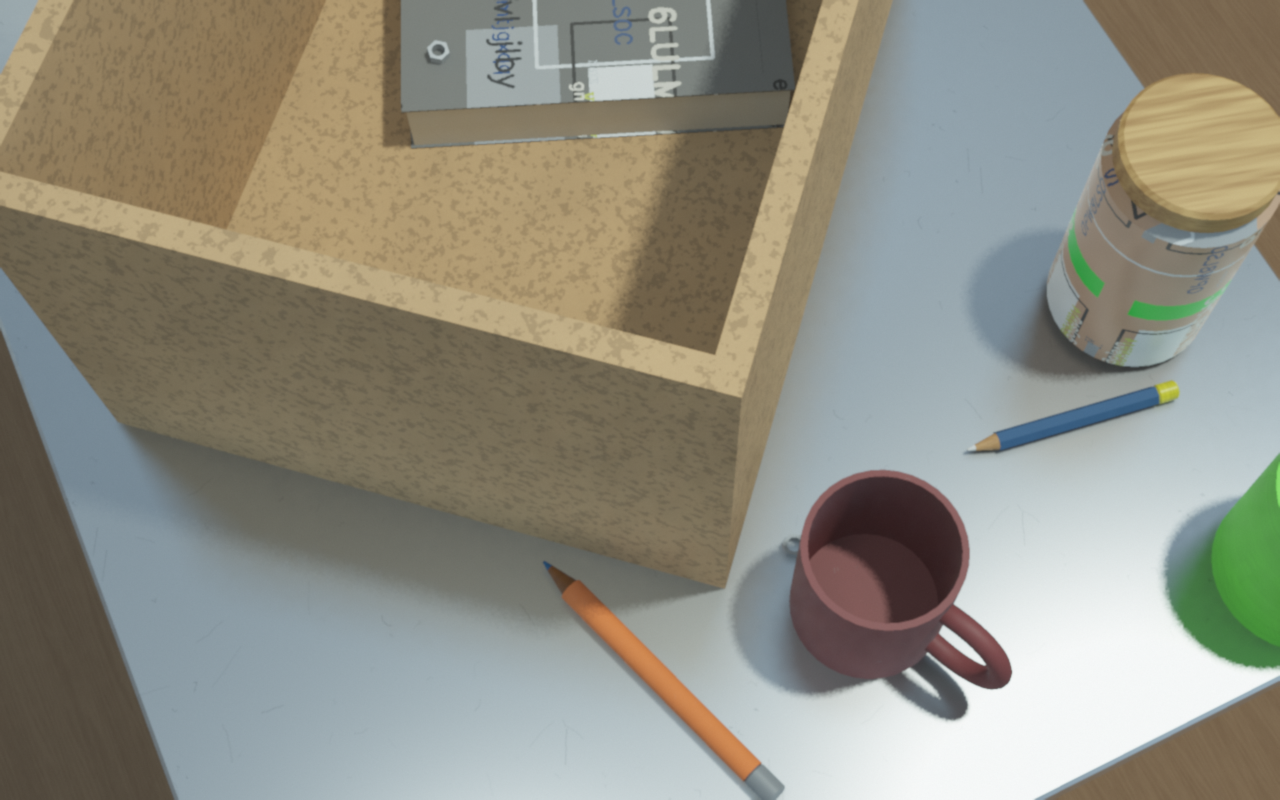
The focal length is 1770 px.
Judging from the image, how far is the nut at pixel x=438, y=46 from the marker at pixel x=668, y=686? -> 34 cm or so.
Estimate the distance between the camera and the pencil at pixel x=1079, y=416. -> That's 82 cm.
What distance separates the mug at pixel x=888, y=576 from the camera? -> Close to 80 cm.
